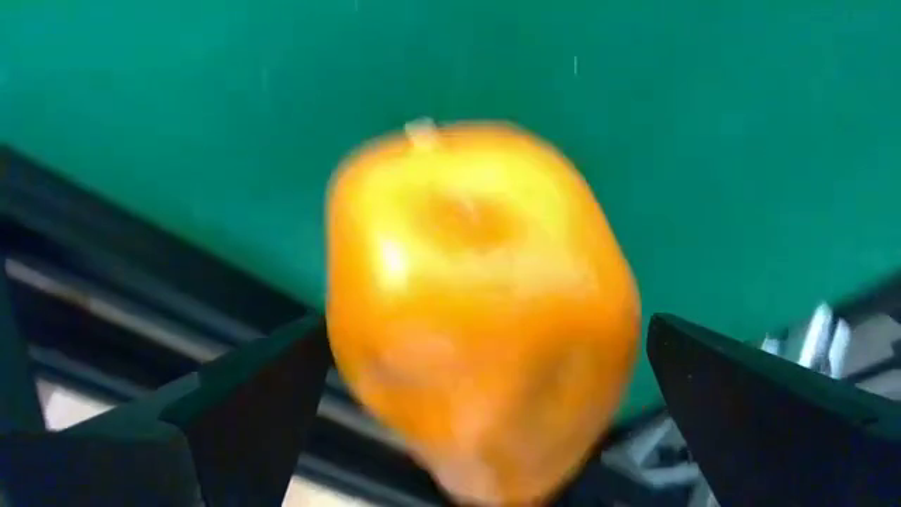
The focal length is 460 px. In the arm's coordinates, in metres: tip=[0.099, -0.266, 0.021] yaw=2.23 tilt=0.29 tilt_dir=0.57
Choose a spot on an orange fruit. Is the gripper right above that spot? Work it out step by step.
Orange fruit: at (483, 310)
Spot straight below the gripper: (495, 337)
Error right in the picture ≈ -0.004 m
Error up in the picture ≈ 0.024 m
Picture right, in the arm's axes = (cos(yaw), sin(yaw)) = (cos(2.23), sin(2.23)) = (-0.612, 0.790)
Picture up, in the arm's axes = (-sin(yaw), cos(yaw)) = (-0.790, -0.612)
Move = error right * picture right + error up * picture up = -0.004 * (-0.612, 0.790) + 0.024 * (-0.790, -0.612) = (-0.017, -0.018) m
Target = tip + move = (0.099, -0.266) + (-0.017, -0.018) = (0.082, -0.284) m
Distance to move = sqrt((-0.017)^2 + (-0.018)^2) = 0.025 m
Lined up (within 0.02 m)? 0.025 >= 0.02, so no
